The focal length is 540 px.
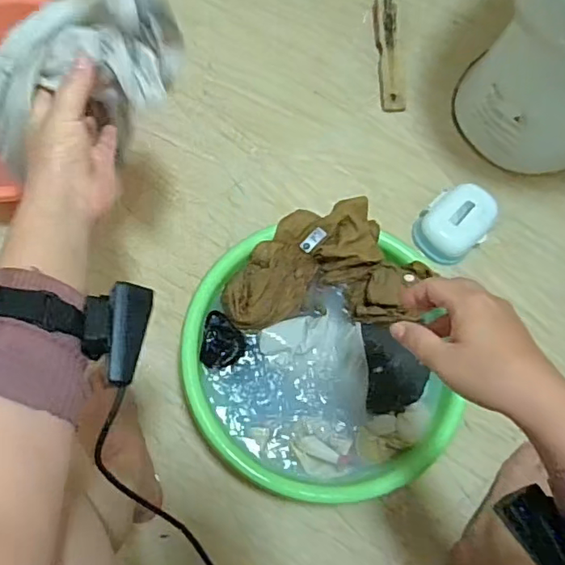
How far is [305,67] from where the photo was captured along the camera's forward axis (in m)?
1.017

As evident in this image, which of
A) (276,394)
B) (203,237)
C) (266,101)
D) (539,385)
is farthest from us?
(266,101)

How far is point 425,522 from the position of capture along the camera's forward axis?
780mm

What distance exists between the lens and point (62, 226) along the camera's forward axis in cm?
37.4

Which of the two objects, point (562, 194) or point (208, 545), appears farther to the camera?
point (562, 194)

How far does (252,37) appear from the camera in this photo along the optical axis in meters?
1.063

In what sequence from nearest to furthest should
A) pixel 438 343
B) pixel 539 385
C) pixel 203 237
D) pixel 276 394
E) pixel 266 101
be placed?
pixel 539 385 < pixel 438 343 < pixel 276 394 < pixel 203 237 < pixel 266 101

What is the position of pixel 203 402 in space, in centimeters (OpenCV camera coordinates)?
(-10.4, 15.7, 68.5)

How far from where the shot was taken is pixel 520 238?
950 mm

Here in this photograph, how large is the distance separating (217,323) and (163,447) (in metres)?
0.220

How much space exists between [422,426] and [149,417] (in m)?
0.388

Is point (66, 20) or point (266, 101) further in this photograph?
point (266, 101)

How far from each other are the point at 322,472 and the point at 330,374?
126 millimetres

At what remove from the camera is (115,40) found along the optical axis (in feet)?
1.503

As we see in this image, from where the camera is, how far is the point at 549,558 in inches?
14.79

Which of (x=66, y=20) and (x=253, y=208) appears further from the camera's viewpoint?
(x=253, y=208)

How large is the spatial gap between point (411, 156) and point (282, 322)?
40.5 centimetres

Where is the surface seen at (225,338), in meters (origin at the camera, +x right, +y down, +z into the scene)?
(-0.079, 0.076, 0.719)

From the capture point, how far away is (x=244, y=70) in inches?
39.31

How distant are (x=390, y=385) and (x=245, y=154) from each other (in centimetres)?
47.6

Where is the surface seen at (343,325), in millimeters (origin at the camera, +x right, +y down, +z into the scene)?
(80, 59, 739)

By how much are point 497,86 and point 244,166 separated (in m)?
0.408

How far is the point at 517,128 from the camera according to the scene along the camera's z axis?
88.1 cm
